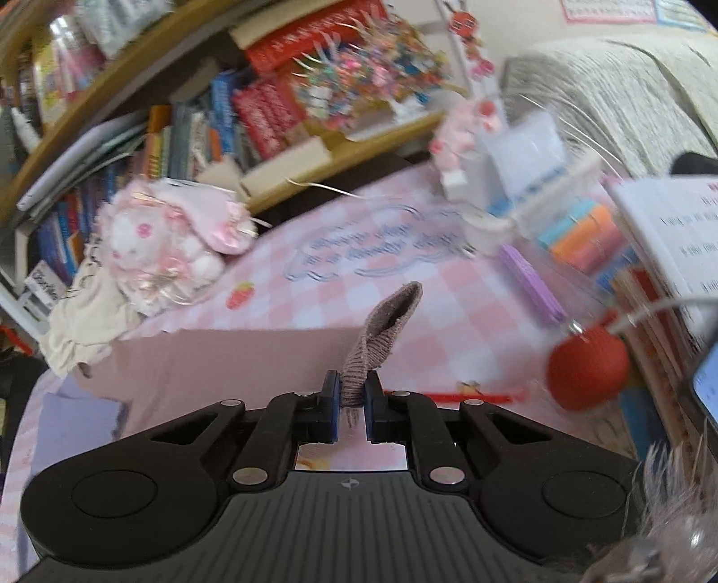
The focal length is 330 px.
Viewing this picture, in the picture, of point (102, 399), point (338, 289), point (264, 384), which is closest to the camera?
point (264, 384)

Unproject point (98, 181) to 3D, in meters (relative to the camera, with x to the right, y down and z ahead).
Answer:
(-0.417, -0.196, 0.423)

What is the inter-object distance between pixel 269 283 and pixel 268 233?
0.389 feet

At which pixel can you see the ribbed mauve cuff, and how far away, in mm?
[382, 332], 159 mm

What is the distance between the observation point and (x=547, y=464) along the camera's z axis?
53 mm

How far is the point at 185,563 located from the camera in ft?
0.11

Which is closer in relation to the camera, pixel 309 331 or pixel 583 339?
pixel 583 339

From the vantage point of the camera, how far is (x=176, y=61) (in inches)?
14.67

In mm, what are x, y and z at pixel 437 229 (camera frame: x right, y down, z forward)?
(85, -65, 303)

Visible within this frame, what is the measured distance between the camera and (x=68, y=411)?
361 millimetres

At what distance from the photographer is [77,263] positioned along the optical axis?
497 millimetres

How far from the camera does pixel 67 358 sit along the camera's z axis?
0.47 m

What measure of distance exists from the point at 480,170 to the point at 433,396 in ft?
0.53

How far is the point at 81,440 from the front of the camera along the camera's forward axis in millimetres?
300

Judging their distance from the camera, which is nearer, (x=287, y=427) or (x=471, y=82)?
(x=287, y=427)

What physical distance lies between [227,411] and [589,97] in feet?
2.18

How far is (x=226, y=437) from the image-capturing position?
0.238ft

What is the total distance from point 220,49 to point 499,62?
22.65 inches
